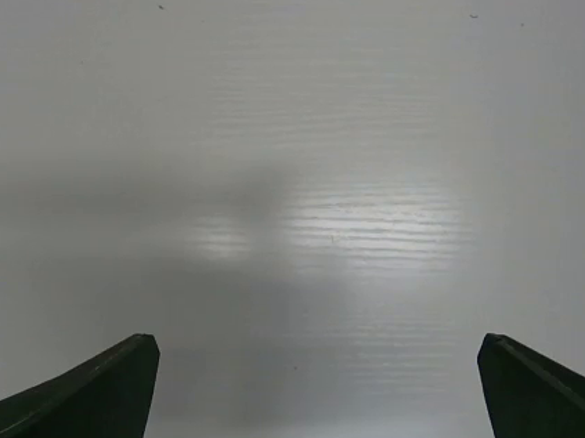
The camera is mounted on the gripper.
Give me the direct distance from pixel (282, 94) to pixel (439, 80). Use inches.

That's roughly 3.1 inches.

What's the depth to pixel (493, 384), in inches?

Estimated at 5.2 inches.

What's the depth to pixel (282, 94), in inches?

10.6 inches from the camera.

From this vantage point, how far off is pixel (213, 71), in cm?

Close to 26.6 centimetres.

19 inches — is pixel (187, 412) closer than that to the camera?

yes

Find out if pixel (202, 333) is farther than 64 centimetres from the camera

no

